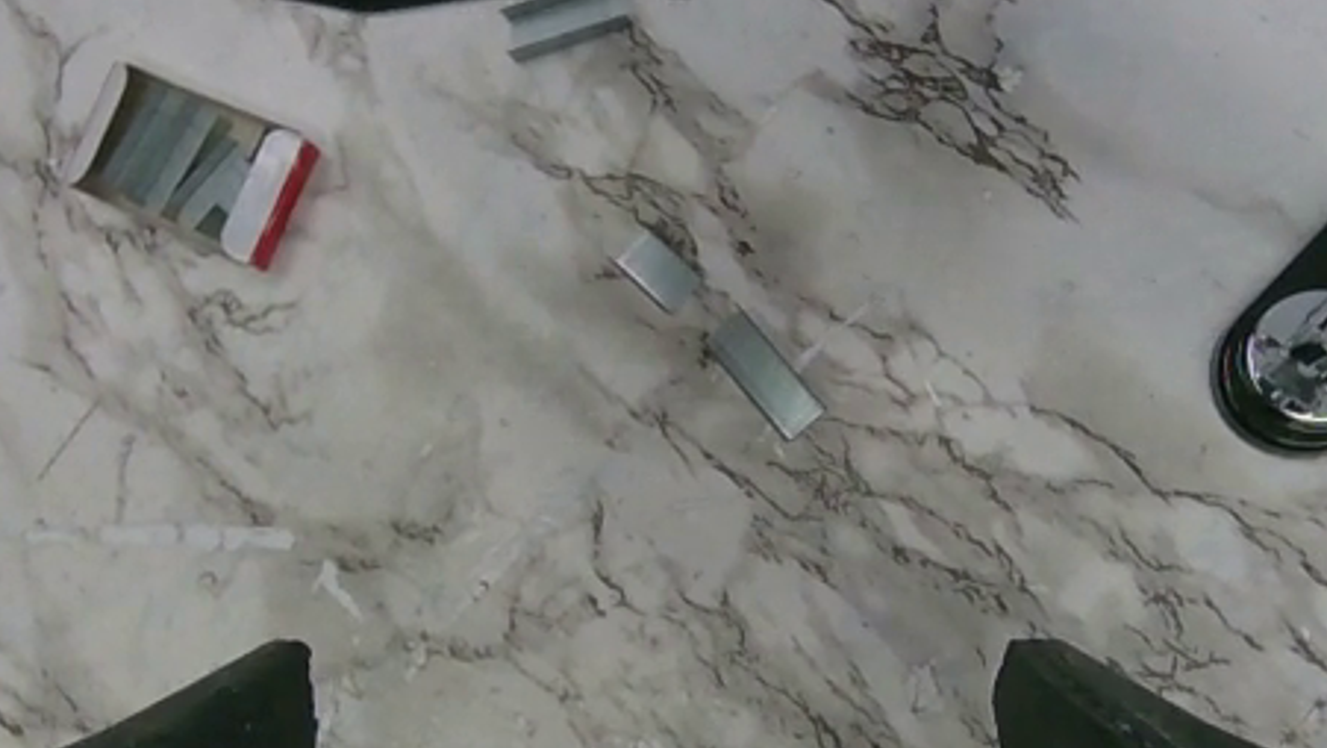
In camera coordinates, the small box seen at [183, 160] has a depth of 32.9 cm.
The real-world width of the small box seen at [183, 160] is close to 4.0 cm.
The distance separating the small box seen at [183, 160] and the marble seen at [1019, 83] is roughly 23.1 cm.
